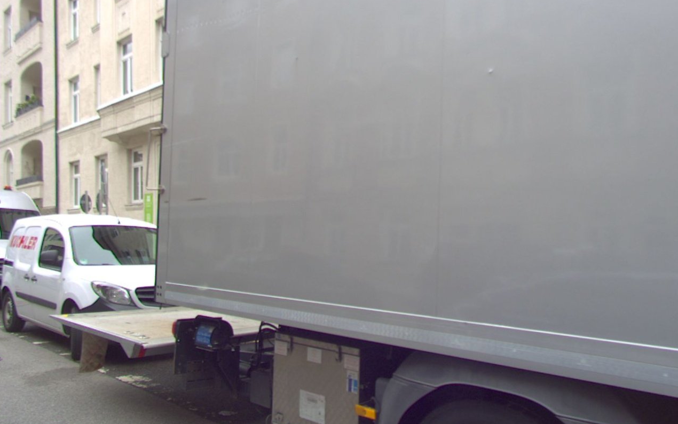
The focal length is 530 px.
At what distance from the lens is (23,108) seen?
88.9 ft

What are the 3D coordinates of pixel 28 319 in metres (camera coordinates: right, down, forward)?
(-4.36, 1.47, 7.40)

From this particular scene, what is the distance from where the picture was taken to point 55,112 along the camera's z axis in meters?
24.6

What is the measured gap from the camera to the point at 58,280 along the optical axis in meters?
6.54

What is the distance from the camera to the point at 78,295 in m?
6.08

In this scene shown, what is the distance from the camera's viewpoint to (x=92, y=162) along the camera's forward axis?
21.7 metres

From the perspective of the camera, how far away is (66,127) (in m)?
23.7

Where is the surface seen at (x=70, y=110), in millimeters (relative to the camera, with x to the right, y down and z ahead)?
(-11903, -4360, 23646)

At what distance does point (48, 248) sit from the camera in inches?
284

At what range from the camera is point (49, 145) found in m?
25.1

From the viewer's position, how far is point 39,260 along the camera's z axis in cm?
646
